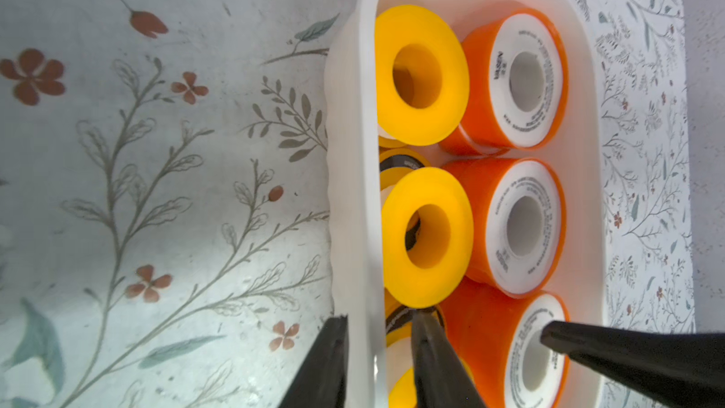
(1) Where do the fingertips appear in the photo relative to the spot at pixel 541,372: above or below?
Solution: above
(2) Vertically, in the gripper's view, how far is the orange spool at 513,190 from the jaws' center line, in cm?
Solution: up: 0.3
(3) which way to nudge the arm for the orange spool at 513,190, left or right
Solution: right
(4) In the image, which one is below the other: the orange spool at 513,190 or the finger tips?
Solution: the finger tips
